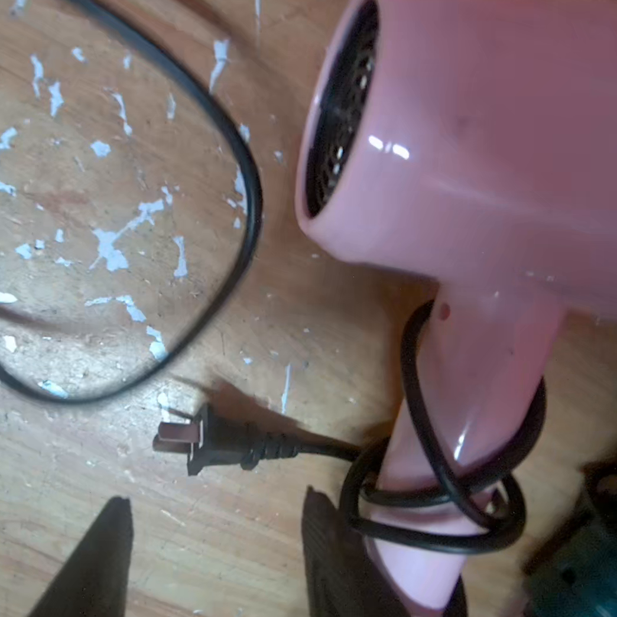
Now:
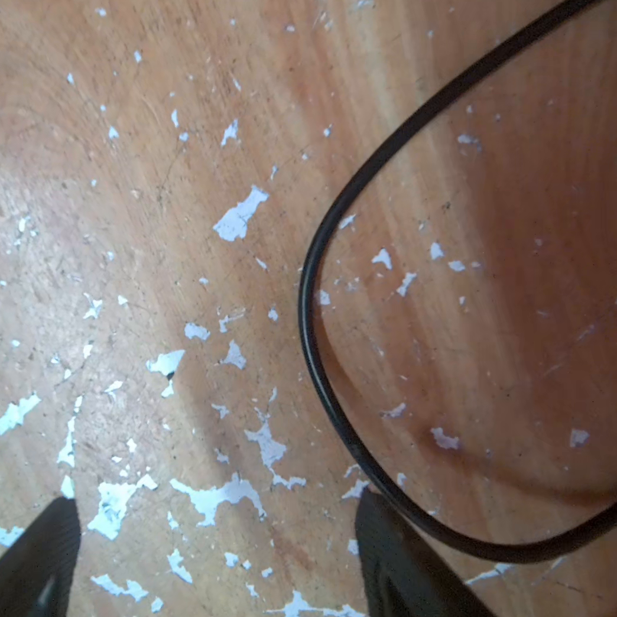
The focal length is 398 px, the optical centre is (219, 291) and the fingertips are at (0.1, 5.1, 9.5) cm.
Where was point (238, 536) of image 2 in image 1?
[12, 226]
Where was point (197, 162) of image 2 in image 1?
out of view
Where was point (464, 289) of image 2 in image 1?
out of view
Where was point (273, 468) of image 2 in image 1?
out of view
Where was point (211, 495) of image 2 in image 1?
out of view
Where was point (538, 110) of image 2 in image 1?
out of view
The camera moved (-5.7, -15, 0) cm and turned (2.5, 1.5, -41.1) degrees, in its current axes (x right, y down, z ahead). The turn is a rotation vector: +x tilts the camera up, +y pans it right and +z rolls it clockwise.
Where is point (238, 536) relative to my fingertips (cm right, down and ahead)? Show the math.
Match in image 1: (12, 226)
Lens distortion: small
With the camera's turn undone = (12, 226) rotated by (-2.5, -1.5, 41.1) degrees = (91, 119)
Parallax in y = 119 - 536 = -417 px
Pixels from centre = 119 - 291 = -172 px
Depth = (focal length * move down - pixels from centre * move ahead) / parallax = (398 * (-15) - (-172) * 0) / (-417) = (-5970 - 0) / (-417) = -5970 / (-417) = 14.3 cm
Right of the camera ~ 0.7 cm
Down from the camera ~ 8.3 cm
From the fingertips = (right, down, depth) - fingertips = (0.7, 8.3, 14.3) - (0.1, 5.1, 9.5) = (0.6, 3.2, 4.8) cm
Between the fingers? no
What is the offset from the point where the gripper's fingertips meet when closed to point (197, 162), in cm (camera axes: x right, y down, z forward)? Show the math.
Match in image 1: out of view, so can't triangulate
Depth by eye ~ 13.1 cm
Right of the camera ~ -0.7 cm
Down from the camera ~ -4.0 cm
From the fingertips = (right, down, depth) - fingertips = (-0.7, -4.0, 13.1) - (0.1, 5.1, 9.5) = (-0.8, -9.1, 3.6) cm
Between the fingers? no
